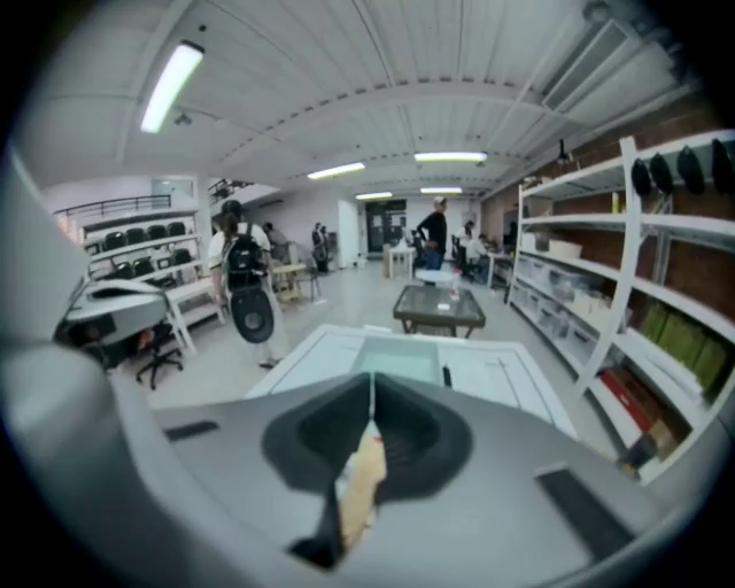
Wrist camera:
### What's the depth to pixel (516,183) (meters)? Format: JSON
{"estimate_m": 2.83}

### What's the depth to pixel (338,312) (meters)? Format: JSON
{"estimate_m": 2.69}

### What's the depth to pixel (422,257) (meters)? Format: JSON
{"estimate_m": 4.30}

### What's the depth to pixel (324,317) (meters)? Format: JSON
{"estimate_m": 2.54}

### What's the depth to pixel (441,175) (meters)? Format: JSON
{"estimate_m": 4.25}

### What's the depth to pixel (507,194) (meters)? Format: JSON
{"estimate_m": 3.34}

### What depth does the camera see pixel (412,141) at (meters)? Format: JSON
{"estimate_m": 2.62}

